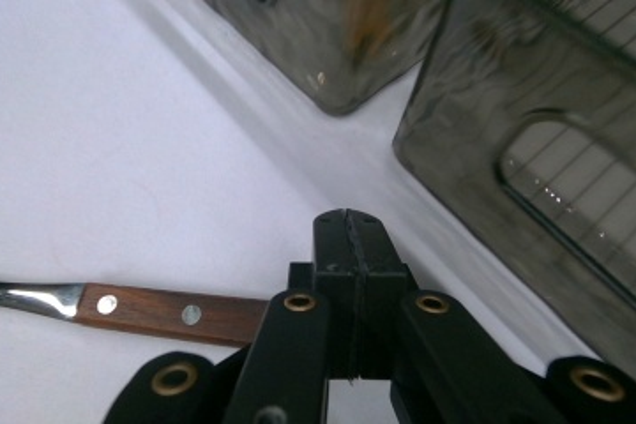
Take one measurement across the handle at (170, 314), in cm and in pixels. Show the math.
Physical span ≈ 1.3 cm
Endpoints: (168, 336), (173, 292)
Span in pixels = √((173 - 168)² + (336 - 292)²) = 44 px
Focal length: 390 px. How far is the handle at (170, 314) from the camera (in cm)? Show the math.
Depth = focal length · physical span / span in pixels = 390 · 1.3 / 44 = 11.5 cm
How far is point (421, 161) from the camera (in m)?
0.132
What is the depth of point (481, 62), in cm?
9.0
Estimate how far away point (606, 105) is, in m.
0.072
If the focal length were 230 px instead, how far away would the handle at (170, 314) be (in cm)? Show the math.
Depth = focal length · physical span / span in pixels = 230 · 1.3 / 44 = 6.8 cm
